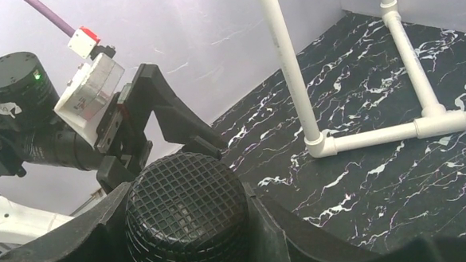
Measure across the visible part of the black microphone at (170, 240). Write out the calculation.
True size ≈ 4.0 cm
Edge pixels: (127, 240), (248, 240)
Size in pixels = 248 - 127 = 121 px
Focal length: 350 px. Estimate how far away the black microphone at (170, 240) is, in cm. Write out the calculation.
Depth = focal length * true size / size in pixels = 350 * 4.0 / 121 = 11.6 cm
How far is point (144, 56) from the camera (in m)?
0.767
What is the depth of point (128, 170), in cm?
32.8
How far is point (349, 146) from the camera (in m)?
0.602
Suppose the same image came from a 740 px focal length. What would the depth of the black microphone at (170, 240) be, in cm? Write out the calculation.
Depth = focal length * true size / size in pixels = 740 * 4.0 / 121 = 24.5 cm
